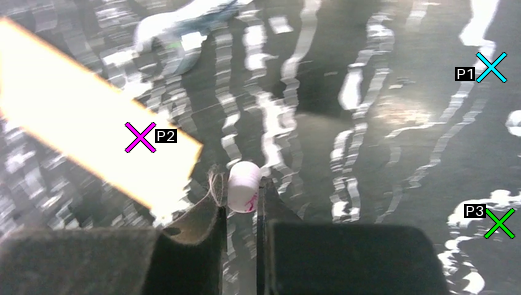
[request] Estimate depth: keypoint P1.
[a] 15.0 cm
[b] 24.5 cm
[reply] a
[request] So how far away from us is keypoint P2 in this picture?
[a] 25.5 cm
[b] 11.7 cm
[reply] a
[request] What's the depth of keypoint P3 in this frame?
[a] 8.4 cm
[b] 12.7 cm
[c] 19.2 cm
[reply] c
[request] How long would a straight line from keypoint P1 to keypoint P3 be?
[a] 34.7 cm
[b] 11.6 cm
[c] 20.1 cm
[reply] b
